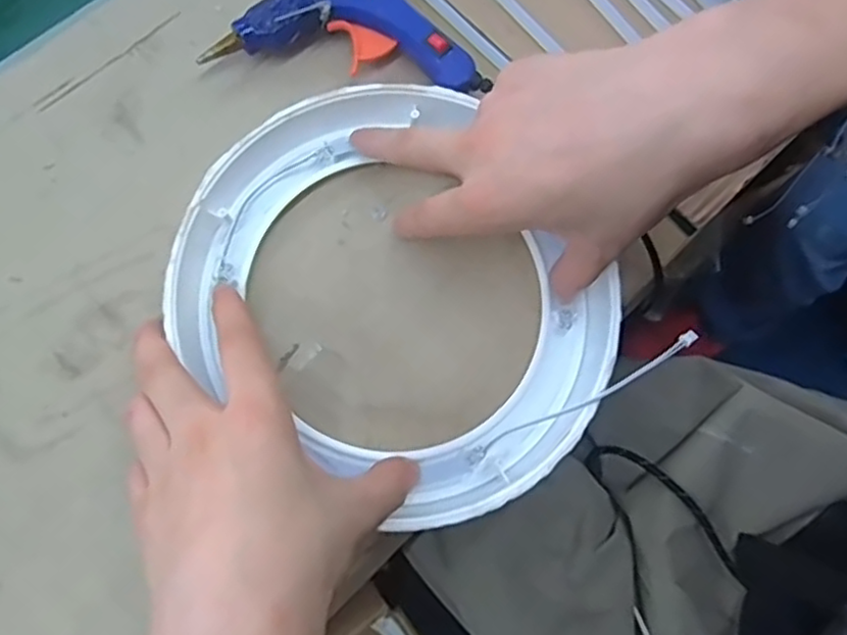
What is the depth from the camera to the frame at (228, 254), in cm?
33.8
